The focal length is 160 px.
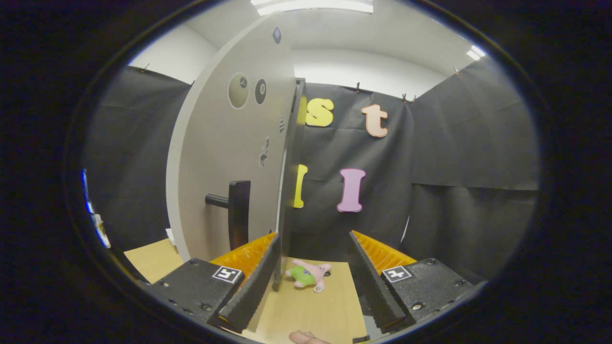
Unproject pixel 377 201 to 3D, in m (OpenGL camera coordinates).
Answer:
(0.446, -0.180, -0.966)

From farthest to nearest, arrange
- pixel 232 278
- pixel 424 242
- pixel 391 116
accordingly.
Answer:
pixel 391 116 → pixel 424 242 → pixel 232 278

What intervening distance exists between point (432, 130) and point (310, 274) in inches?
43.66

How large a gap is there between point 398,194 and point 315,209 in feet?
1.869

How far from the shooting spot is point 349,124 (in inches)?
38.27

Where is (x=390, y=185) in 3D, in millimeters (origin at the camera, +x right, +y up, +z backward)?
(527, -52, -946)

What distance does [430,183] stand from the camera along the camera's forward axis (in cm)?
71.3

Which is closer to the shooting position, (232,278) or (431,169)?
(232,278)

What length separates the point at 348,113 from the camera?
0.975m

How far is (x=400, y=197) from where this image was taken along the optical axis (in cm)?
92.3

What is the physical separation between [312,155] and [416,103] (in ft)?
2.957

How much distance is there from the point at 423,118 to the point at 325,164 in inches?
30.50

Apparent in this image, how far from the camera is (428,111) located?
2.315 feet

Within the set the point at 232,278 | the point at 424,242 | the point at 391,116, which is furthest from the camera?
the point at 391,116

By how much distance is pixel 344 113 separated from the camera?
0.973 m

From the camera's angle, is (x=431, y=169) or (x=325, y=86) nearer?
(x=431, y=169)

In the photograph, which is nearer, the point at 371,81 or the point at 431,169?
the point at 431,169

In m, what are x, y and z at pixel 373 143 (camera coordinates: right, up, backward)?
(0.414, 0.268, -0.962)

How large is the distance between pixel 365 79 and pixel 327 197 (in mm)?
1168

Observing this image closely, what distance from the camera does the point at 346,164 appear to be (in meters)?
0.983

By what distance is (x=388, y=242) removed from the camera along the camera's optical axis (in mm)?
940

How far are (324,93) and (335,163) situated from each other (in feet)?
1.936

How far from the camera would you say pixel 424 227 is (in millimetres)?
716
